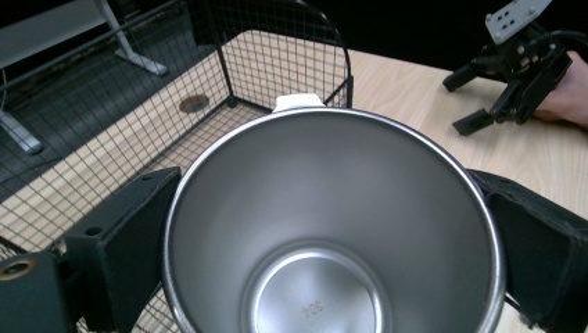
[request] Which is closer to the camera if you compare the steel cup at (x=333, y=229) and pixel (x=567, y=156)? Answer in JSON.
[reply] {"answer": "steel cup at (x=333, y=229)"}
[request] What is the depth value of pixel (x=136, y=146), in m? No need to be exact. Answer in JSON.
[reply] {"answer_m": 0.43}
[request] Estimate the camera's range to pixel (x=236, y=107). Answer in m. No need to be exact. Answer in JSON.
[reply] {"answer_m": 0.47}
